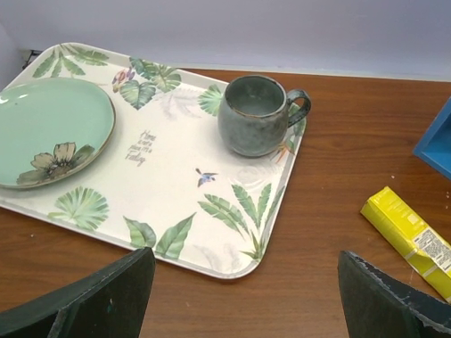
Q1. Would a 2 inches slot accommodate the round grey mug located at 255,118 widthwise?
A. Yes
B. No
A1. B.

